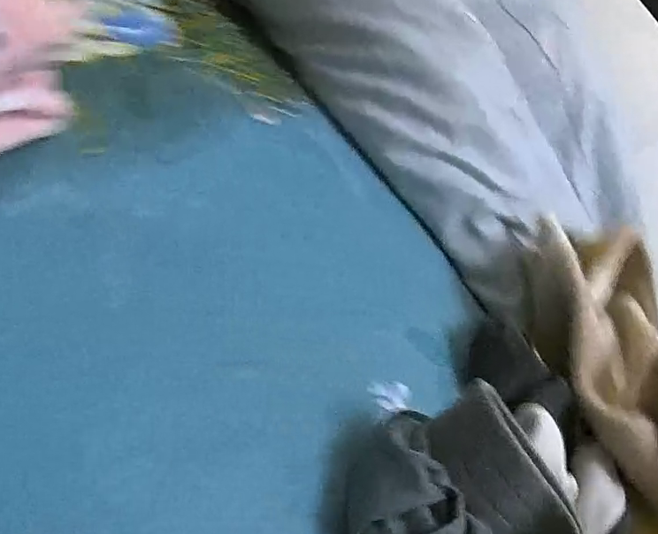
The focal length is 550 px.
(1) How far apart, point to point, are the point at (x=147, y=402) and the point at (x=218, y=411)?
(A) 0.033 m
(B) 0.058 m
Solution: (A) 0.033 m
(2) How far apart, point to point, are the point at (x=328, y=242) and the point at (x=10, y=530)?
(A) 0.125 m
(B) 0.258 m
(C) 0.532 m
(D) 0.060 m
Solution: (B) 0.258 m
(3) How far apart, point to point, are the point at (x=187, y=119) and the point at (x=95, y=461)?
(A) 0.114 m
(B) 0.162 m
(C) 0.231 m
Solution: (C) 0.231 m
